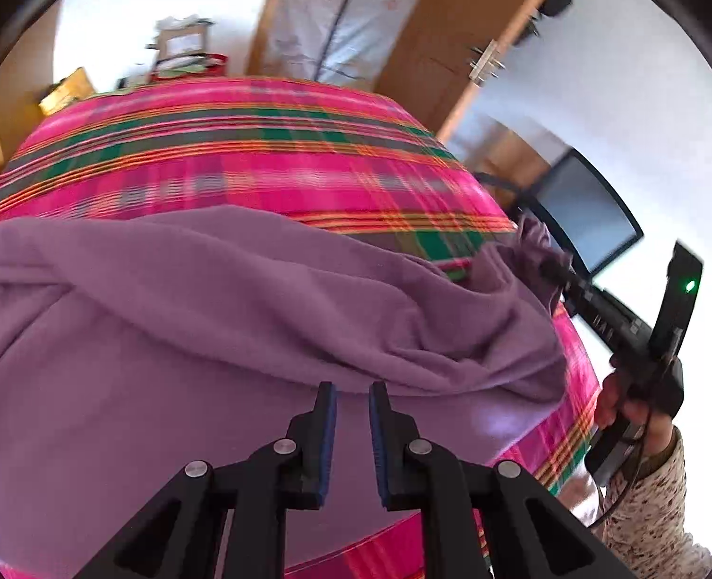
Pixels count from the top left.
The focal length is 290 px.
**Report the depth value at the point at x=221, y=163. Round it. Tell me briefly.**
Somewhere near 26 cm.

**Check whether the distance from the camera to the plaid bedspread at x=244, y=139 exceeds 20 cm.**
yes

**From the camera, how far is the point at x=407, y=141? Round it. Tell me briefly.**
Maybe 44 cm.

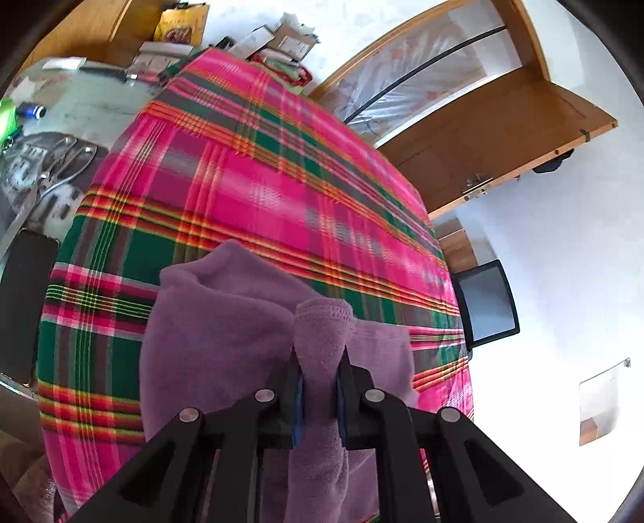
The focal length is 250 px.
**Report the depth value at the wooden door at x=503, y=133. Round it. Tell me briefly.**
Somewhere near 88 cm.

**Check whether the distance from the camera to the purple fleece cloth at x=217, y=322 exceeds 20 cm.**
no

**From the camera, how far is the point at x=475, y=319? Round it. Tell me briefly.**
Maybe 117 cm.

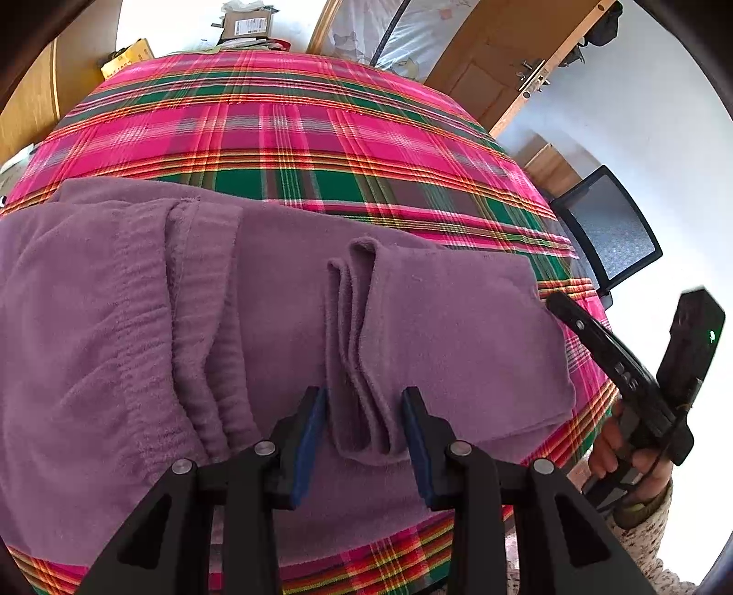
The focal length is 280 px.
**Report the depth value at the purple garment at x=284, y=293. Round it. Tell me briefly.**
Somewhere near 14 cm.

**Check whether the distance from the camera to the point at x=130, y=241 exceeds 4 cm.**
yes

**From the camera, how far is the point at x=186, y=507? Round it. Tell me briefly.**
Maybe 5 cm.

